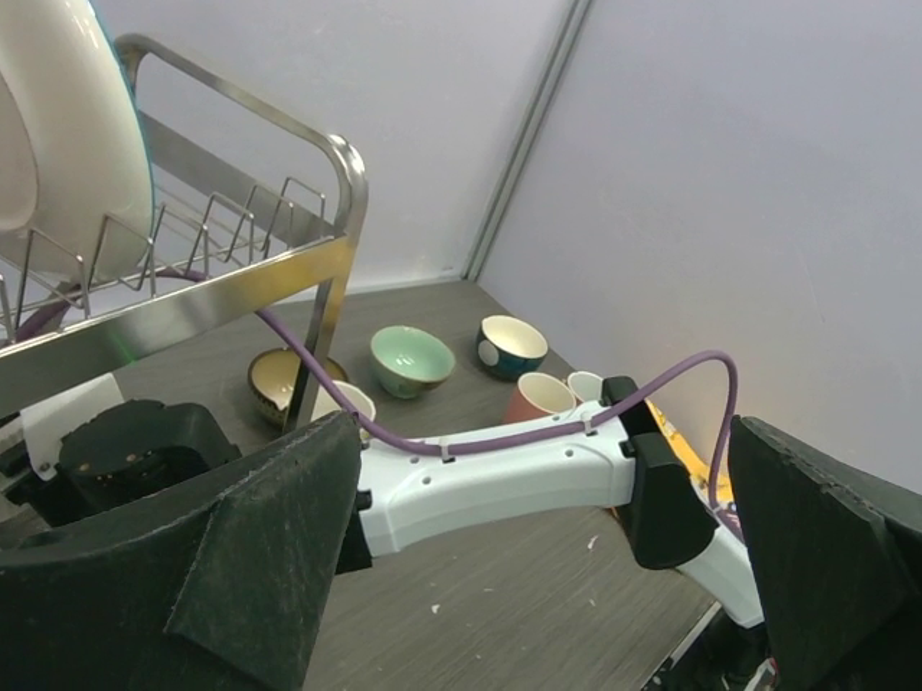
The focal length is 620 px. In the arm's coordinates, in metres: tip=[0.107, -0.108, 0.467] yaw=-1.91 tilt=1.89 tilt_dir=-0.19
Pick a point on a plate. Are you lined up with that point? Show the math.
Plate: pixel (46, 172)
Going straight down, the gripper lands: below the picture
Error right in the picture ≈ -0.199 m
Error up in the picture ≈ 0.130 m
Picture right, in the arm's axes = (cos(yaw), sin(yaw)) = (cos(-1.91), sin(-1.91)) = (-0.333, -0.943)
Picture up, in the arm's axes = (-sin(yaw), cos(yaw)) = (0.943, -0.333)
Move = error right × picture right + error up × picture up = -0.199 × (-0.333, -0.943) + 0.130 × (0.943, -0.333) = (0.189, 0.144) m
New position = tip + move = (0.107, -0.108) + (0.189, 0.144) = (0.296, 0.036) m
Distance to move = √(0.189² + 0.144²) = 0.238 m
Lined up (within 0.02 m)? 0.238 ≥ 0.02, so no
